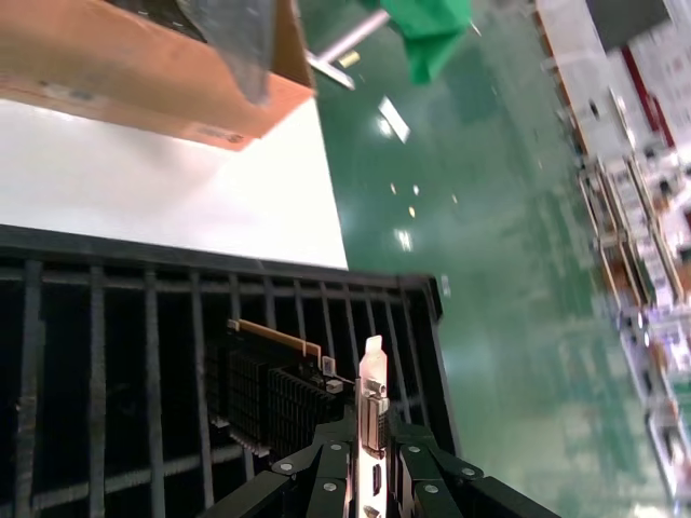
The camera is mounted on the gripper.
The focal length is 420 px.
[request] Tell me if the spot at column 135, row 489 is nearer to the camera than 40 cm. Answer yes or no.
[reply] yes
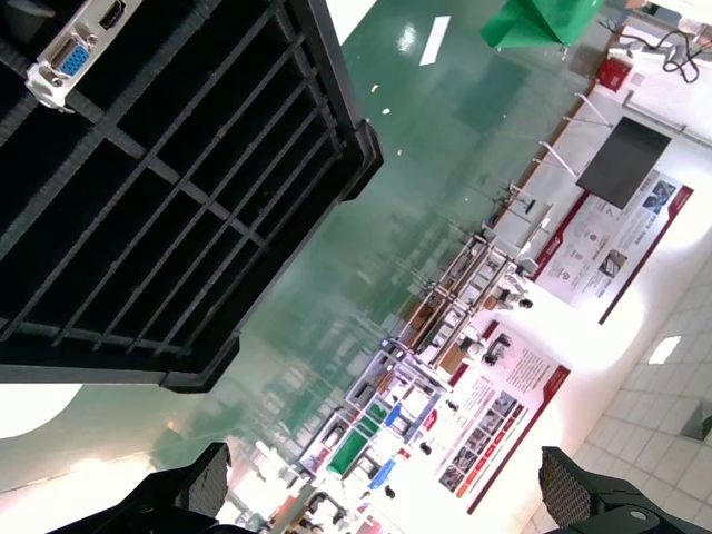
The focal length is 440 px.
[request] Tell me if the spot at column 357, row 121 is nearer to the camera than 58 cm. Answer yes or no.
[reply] yes
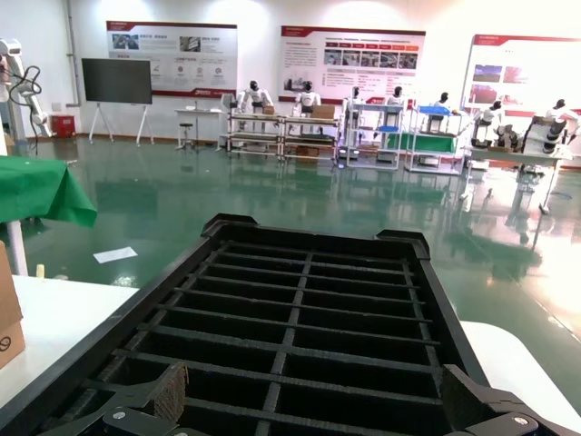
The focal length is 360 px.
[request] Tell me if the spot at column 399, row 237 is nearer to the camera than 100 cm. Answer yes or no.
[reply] yes
